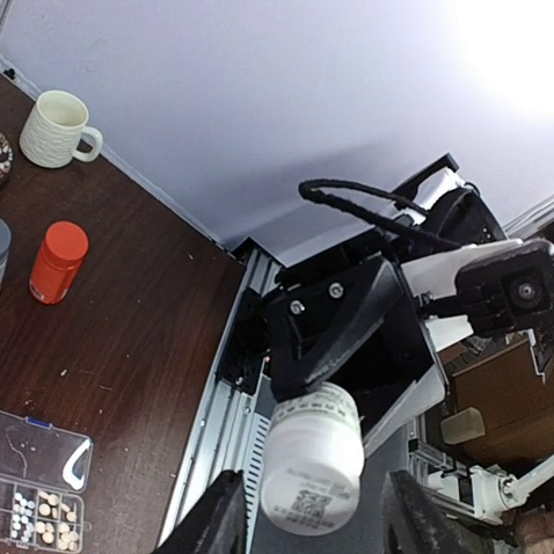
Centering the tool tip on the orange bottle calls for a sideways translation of 271 millimeters to the left.
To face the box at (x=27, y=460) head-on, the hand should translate 300 millimeters to the left and 203 millimeters down.
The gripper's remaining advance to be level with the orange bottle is 277 millimeters.
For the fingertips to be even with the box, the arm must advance 137 millimeters.
